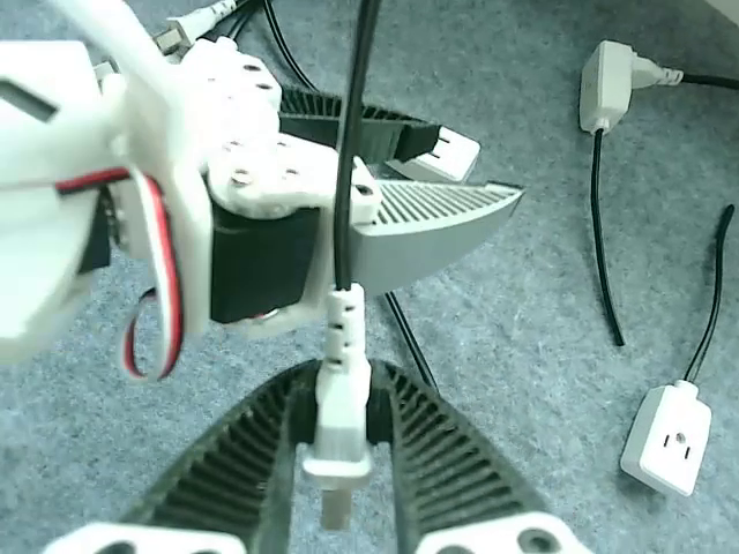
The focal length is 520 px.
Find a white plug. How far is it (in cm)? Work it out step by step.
Location: (667, 438)
Edges: (652, 487), (687, 382)
Apparent size = √((687 − 652)² + (487 − 382)²) = 111 px
Actual size ≈ 5.7 cm
Distance = focal length × actual size ÷ apparent size = 520 × 5.7 ÷ 111 = 26.7 cm
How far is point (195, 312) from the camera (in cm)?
10.8
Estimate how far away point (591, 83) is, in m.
0.32
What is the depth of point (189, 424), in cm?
24.6
